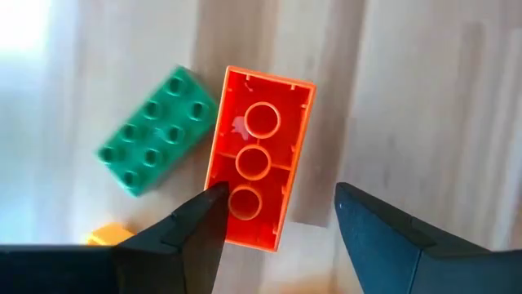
What lateral offset separates the green brick at 171,122 from the gripper's fingertips? I need it in inches. Round it.
left: 2 in

hand lined up w/ the red-orange block at 267,100 to within 1 in? Reply YES or NO.
NO

Should the gripper go up or down in the onboard camera view so it's aimed squarely at the green brick at 171,122?
up

how far ahead along the gripper direction is the green brick at 171,122
I need it in inches. Round it.
around 1 in

